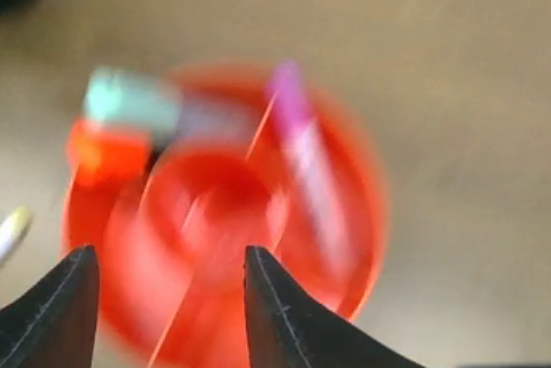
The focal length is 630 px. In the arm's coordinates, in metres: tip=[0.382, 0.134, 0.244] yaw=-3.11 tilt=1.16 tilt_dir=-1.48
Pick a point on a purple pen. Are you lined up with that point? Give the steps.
Purple pen: at (296, 122)
Going straight down, the gripper lands at: (241, 320)
Gap right in the image ≈ 0.036 m
Gap up in the image ≈ 0.083 m
Image right, in the arm's axes = (cos(yaw), sin(yaw)) = (cos(-3.11), sin(-3.11)) = (-1.000, -0.032)
Image up, in the arm's axes = (-sin(yaw), cos(yaw)) = (0.032, -1.000)
Move = gap right × image right + gap up × image up = 0.036 × (-1.000, -0.032) + 0.083 × (0.032, -1.000) = (-0.033, -0.084) m
New position = tip + move = (0.382, 0.134) + (-0.033, -0.084) = (0.349, 0.050) m
Distance to move = √((-0.033)² + (-0.084)²) = 0.090 m
Lined up (within 0.02 m)? 0.090 ≥ 0.02, so no
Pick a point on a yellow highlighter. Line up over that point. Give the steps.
Yellow highlighter: at (15, 227)
Going straight down, the gripper lands at: (241, 320)
Gap right in the image ≈ -0.139 m
Gap up in the image ≈ 0.058 m
Image right, in the arm's axes = (cos(yaw), sin(yaw)) = (cos(-3.11), sin(-3.11)) = (-1.000, -0.032)
Image up, in the arm's axes = (-sin(yaw), cos(yaw)) = (0.032, -1.000)
Move = gap right × image right + gap up × image up = -0.139 × (-1.000, -0.032) + 0.058 × (0.032, -1.000) = (0.141, -0.054) m
New position = tip + move = (0.382, 0.134) + (0.141, -0.054) = (0.523, 0.080) m
Distance to move = √(0.141² + (-0.054)²) = 0.151 m
Lined up to begin with (within 0.02 m)? 0.151 ≥ 0.02, so no
